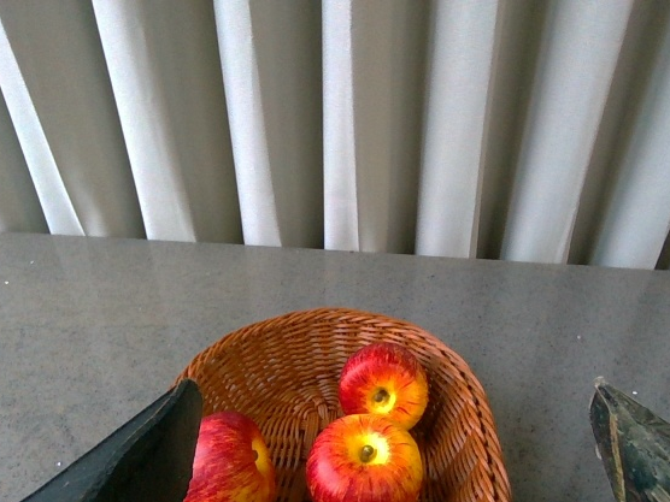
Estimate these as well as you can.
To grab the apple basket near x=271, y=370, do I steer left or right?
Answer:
Going by the photo, left.
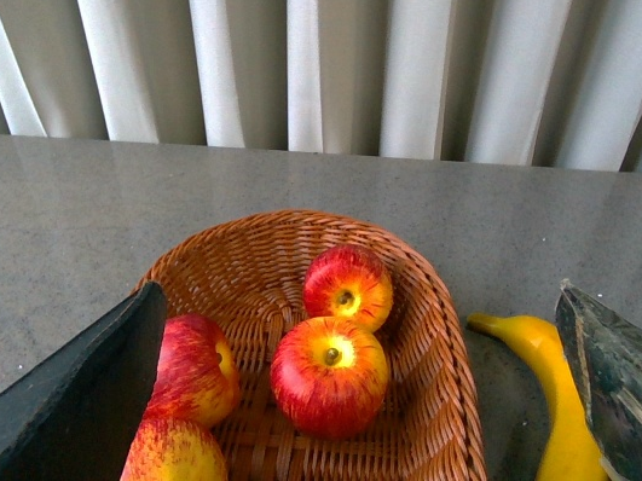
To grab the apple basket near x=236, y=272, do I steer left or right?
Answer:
Going by the photo, left.
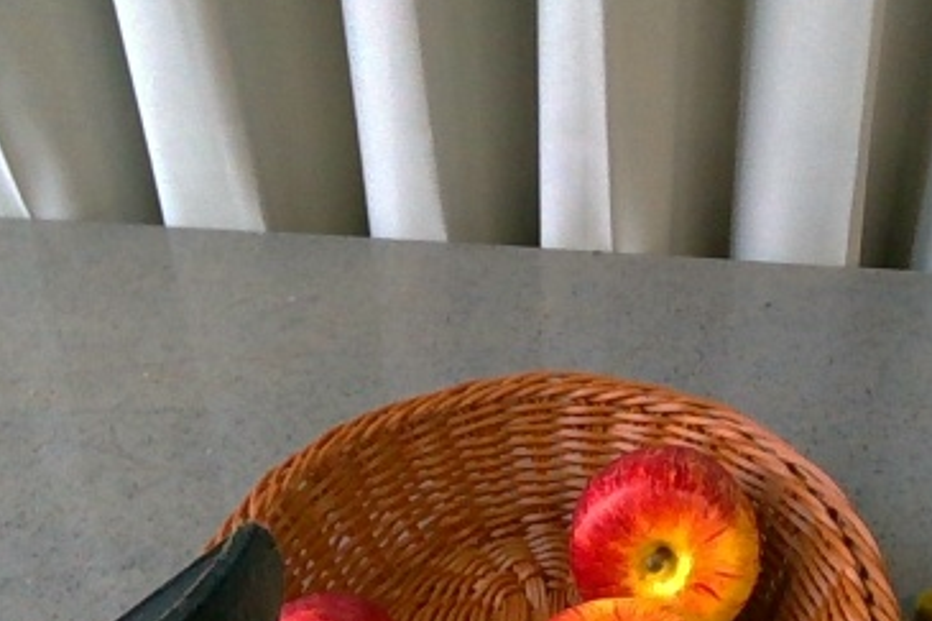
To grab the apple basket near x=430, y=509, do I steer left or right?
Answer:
Going by the photo, left.
